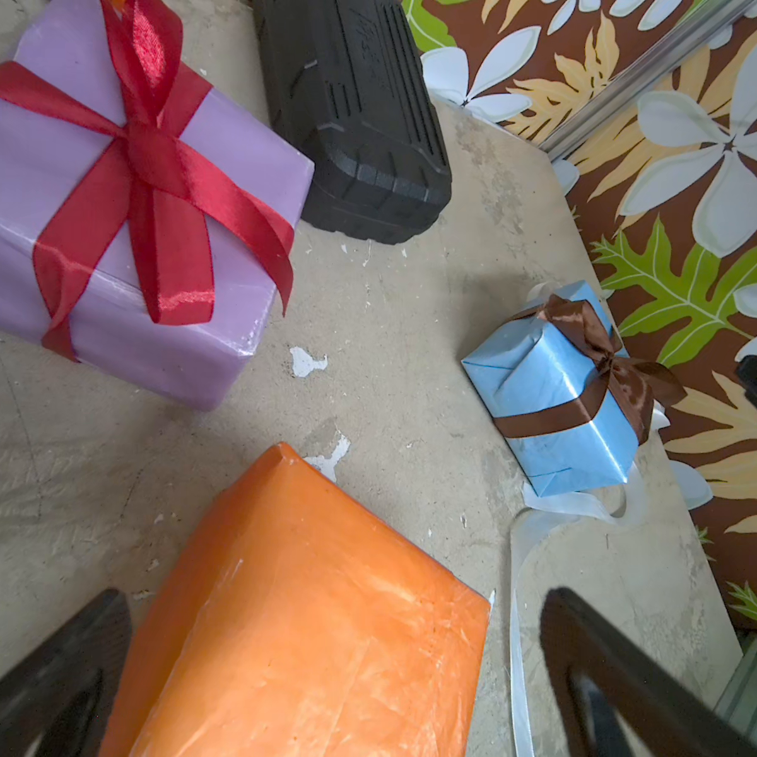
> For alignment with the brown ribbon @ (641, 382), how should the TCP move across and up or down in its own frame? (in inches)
right by 10.1 in, then down by 3.2 in
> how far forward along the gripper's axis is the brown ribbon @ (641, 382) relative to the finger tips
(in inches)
10.1 in
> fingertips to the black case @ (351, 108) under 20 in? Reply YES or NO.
YES
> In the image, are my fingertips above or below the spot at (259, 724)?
above
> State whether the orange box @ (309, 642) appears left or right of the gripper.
left
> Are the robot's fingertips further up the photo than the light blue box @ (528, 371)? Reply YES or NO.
NO
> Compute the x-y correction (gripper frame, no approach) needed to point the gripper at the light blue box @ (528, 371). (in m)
right by 0.145 m, then down by 0.060 m
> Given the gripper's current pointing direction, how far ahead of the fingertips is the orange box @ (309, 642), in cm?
3.6 cm
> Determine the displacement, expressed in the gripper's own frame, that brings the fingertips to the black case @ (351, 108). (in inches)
right by 0.3 in, then up by 4.3 in, then forward by 11.4 in
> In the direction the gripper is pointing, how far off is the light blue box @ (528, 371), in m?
0.235 m
